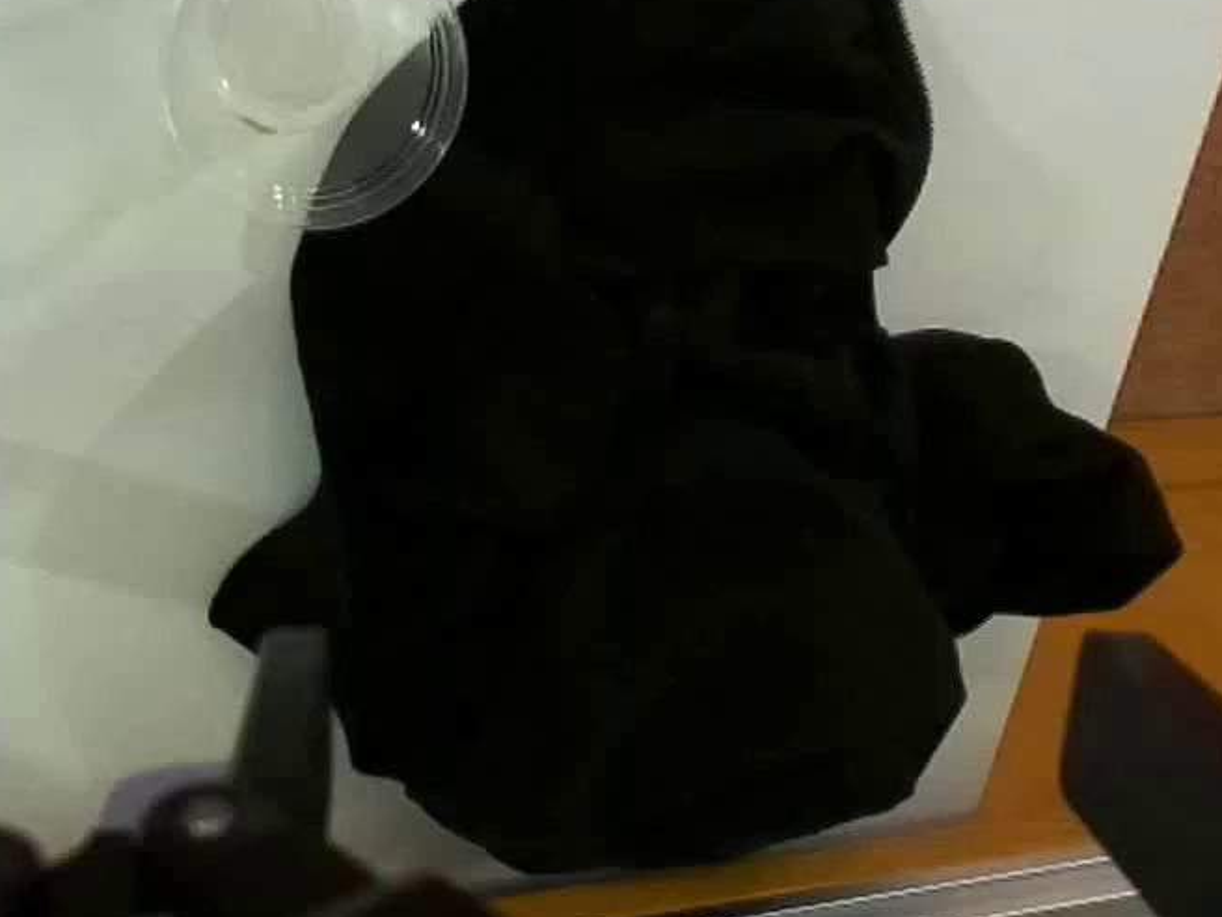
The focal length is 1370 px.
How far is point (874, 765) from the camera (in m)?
0.562
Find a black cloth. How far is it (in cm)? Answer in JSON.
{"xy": [662, 530], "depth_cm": 53.5}
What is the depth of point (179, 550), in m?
0.598
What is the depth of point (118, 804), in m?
0.666
